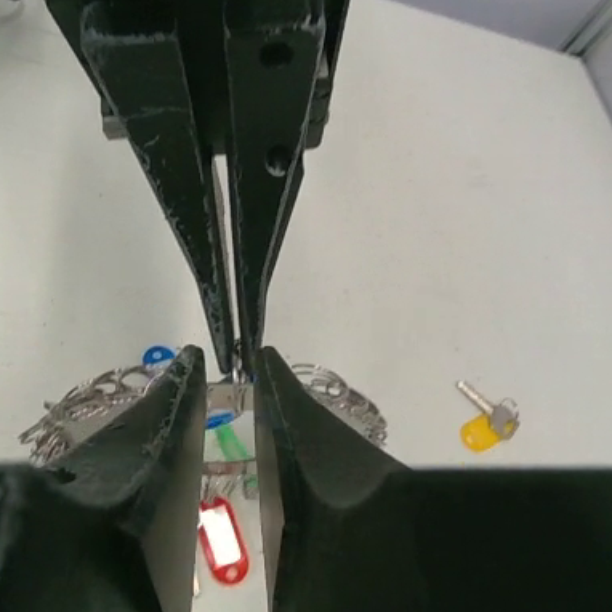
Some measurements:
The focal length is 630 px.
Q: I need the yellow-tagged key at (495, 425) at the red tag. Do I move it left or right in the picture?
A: Left
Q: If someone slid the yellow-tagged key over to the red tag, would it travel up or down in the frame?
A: Down
